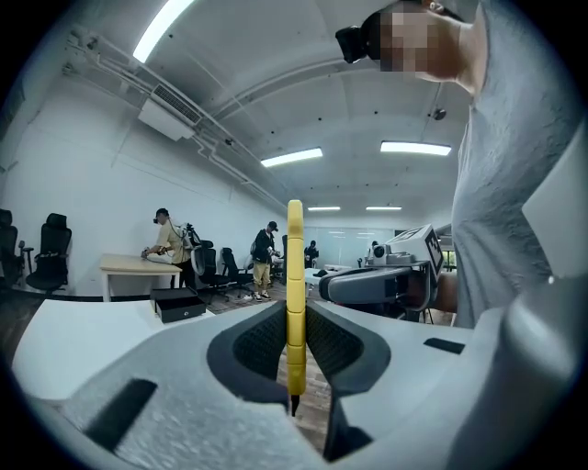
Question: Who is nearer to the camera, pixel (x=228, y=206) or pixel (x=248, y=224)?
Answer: pixel (x=228, y=206)

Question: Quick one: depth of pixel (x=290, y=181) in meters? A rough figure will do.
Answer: about 5.0 m

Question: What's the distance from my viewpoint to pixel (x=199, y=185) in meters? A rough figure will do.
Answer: about 2.6 m

